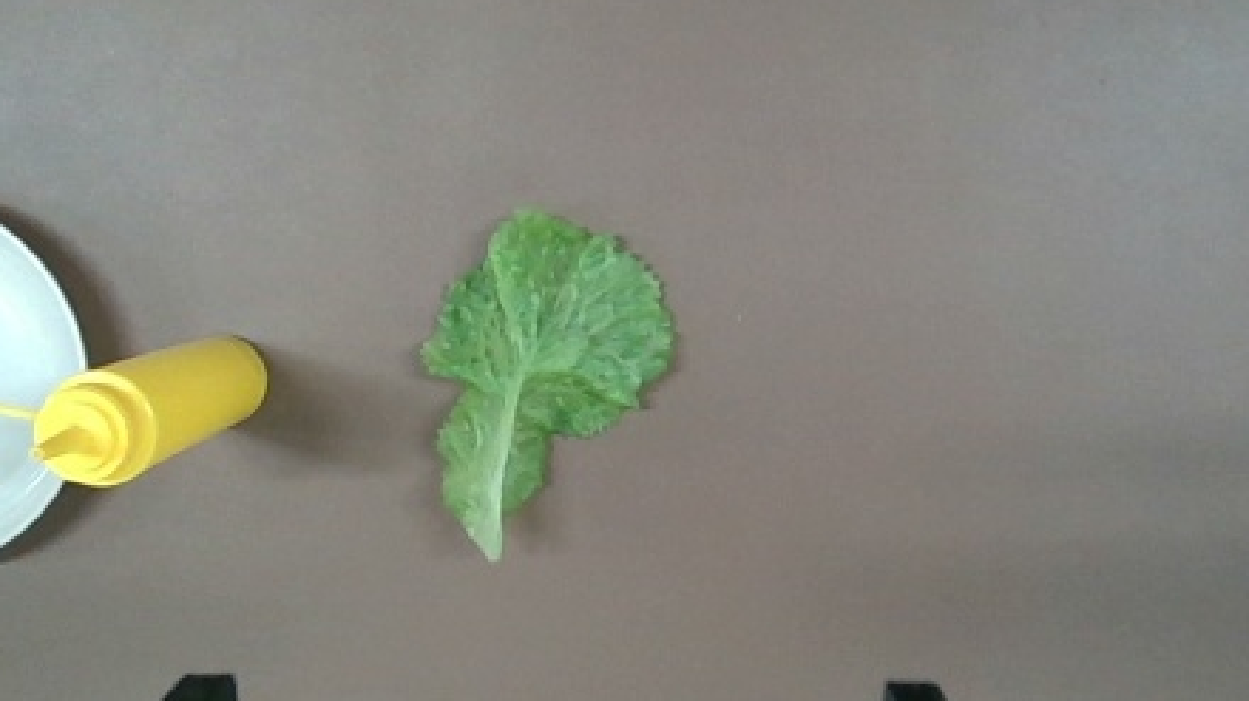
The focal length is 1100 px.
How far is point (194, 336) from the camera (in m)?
0.579
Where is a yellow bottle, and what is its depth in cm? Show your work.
Location: (114, 418)
Edges: (126, 362), (172, 454)
Span in the image = √((172 − 126)² + (454 − 362)²) = 103 px
True span ≈ 4.3 cm
Distance from the camera = focal length × true span ÷ span in the image = 1100 × 4.3 ÷ 103 = 45.9 cm
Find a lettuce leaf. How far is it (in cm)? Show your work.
Location: (557, 330)
Edges: (441, 455), (626, 251)
Span in the image = √((626 − 441)² + (455 − 251)²) = 275 px
True span ≈ 14.1 cm
Distance from the camera = focal length × true span ÷ span in the image = 1100 × 14.1 ÷ 275 = 56.4 cm
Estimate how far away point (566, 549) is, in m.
0.585
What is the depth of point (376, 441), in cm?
58.2
